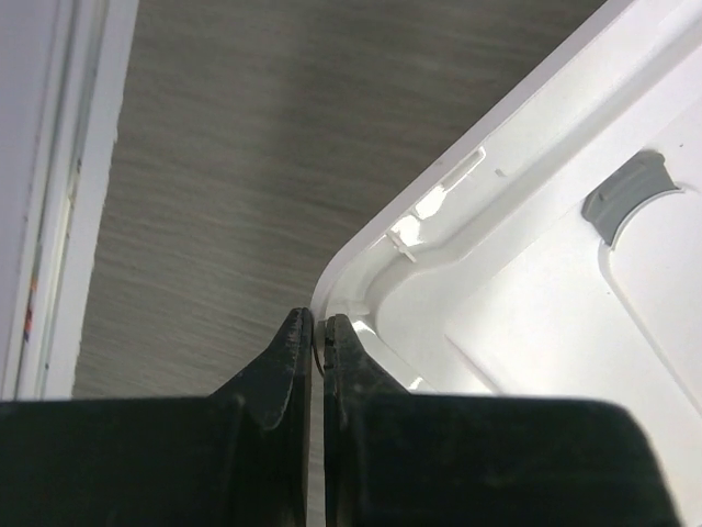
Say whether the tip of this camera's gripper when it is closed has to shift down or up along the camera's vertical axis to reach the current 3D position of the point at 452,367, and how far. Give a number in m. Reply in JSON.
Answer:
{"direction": "down", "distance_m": 0.020}

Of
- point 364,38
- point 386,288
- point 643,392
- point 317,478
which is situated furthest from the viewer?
point 317,478

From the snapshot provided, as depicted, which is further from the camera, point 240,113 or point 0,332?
point 0,332

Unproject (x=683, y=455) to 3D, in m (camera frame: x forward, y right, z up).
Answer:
(0.216, 0.147, -0.085)

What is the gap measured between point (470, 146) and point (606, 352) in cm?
11.0

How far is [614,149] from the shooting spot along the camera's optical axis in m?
0.16

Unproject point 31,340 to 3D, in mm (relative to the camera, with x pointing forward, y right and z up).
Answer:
(295, -209, -50)

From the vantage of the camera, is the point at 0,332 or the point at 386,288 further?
the point at 0,332

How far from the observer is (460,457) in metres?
0.03

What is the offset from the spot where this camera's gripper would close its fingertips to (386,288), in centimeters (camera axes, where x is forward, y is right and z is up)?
(0.4, 2.3, 1.1)

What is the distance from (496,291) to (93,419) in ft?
0.54

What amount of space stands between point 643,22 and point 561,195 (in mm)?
56

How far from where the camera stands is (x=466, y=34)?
238 mm

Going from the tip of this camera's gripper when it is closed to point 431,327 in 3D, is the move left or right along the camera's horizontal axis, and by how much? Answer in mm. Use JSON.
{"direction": "right", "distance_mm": 39}

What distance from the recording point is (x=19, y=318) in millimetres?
295

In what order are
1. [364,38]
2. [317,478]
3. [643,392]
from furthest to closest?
[317,478] → [364,38] → [643,392]

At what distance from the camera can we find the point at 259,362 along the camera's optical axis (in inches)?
3.98

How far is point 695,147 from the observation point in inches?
7.09

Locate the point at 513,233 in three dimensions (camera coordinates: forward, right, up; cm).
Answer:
(16.3, 5.4, 1.0)

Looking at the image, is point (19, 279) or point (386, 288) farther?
point (19, 279)

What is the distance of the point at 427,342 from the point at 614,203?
0.290ft

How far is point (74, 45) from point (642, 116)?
289 mm

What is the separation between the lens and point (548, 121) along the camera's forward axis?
0.508 feet

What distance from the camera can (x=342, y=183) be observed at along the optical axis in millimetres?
255

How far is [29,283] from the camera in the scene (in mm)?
290

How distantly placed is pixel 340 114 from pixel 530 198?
0.411 feet

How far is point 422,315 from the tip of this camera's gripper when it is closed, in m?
0.04
